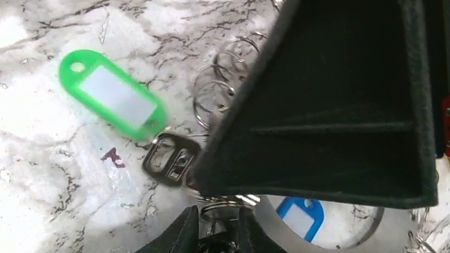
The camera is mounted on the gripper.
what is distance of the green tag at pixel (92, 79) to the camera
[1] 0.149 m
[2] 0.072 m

1

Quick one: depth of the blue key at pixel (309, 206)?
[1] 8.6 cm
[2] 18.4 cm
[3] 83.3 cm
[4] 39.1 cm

2

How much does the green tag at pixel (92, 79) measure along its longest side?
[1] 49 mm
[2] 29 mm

1

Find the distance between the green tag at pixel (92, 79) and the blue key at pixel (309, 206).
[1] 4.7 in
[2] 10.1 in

1

